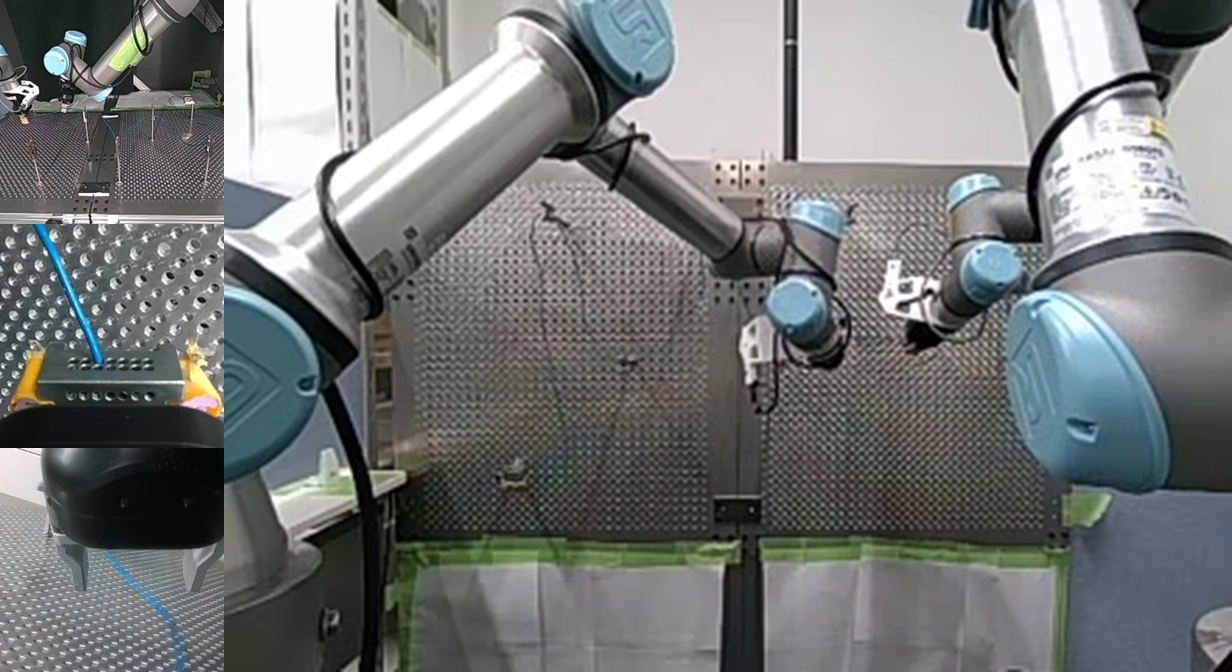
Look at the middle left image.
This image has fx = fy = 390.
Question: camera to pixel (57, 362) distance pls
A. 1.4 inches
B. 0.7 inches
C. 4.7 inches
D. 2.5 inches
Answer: C

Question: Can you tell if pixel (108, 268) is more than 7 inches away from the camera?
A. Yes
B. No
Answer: A

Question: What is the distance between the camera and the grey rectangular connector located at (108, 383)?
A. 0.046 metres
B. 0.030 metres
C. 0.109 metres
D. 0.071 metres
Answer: C

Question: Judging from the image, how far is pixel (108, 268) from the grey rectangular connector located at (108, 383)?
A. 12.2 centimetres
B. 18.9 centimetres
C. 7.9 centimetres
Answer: B

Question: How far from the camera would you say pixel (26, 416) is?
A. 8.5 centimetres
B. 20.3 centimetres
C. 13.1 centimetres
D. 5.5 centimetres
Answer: A

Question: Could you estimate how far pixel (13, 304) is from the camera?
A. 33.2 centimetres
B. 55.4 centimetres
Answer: A

